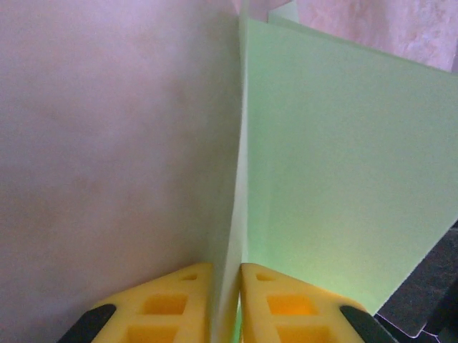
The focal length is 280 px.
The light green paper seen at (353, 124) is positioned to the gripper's right.
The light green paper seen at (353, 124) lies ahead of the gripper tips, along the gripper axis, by 1.2 cm.
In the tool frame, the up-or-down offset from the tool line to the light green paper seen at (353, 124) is 4.9 cm up.
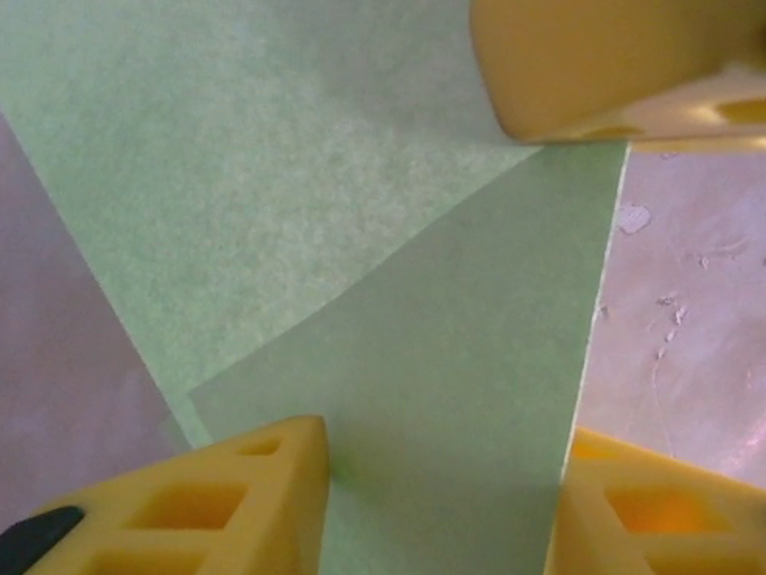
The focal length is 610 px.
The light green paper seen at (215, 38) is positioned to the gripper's left.
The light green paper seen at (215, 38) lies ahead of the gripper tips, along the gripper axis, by 5.4 cm.
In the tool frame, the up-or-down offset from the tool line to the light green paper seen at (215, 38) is 5.3 cm up.
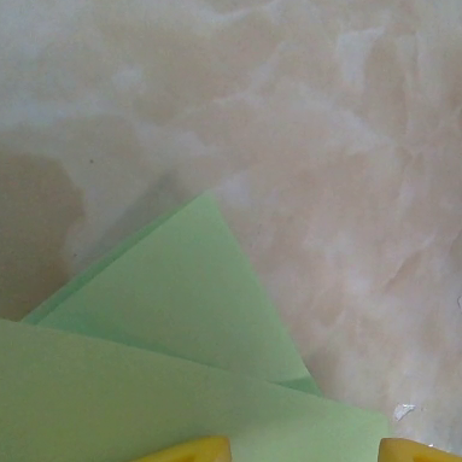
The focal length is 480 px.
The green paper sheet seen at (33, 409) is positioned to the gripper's left.
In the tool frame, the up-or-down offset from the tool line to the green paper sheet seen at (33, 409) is 2.7 cm up.
